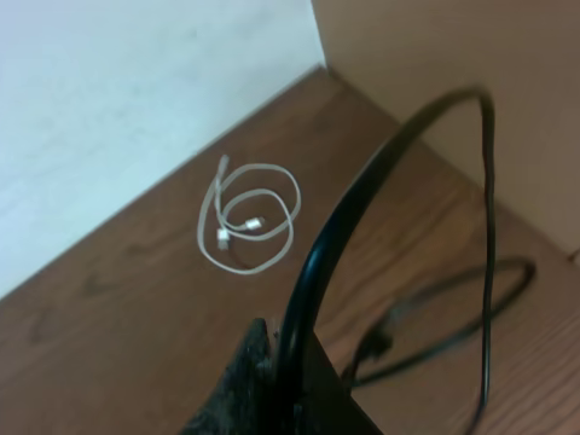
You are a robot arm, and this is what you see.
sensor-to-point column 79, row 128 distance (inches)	17.6
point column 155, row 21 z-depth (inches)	16.4
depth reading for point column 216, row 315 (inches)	18.2
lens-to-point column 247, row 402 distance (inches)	2.5
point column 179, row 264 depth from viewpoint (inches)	19.9
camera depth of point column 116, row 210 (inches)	22.2
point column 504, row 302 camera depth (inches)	15.6
